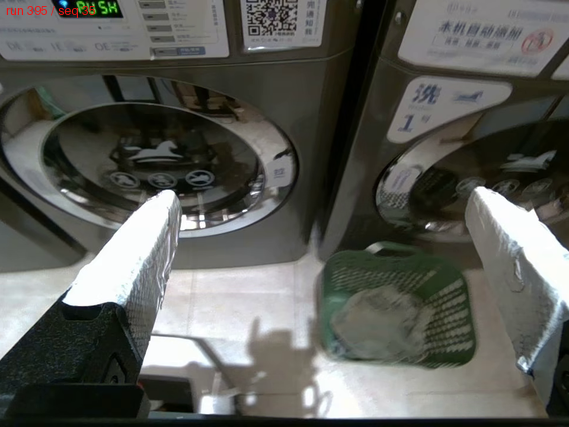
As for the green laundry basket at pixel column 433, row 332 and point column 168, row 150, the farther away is the green laundry basket at pixel column 433, row 332.
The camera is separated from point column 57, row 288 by one hundred twenty-six centimetres.
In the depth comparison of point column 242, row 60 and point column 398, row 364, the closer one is point column 242, row 60.
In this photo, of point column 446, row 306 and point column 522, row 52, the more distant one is point column 446, row 306.
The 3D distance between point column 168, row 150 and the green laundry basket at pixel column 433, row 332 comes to eighty-nine centimetres.
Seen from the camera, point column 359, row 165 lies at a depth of seventy-eight centimetres.
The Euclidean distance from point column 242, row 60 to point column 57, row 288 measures one hundred nine centimetres.
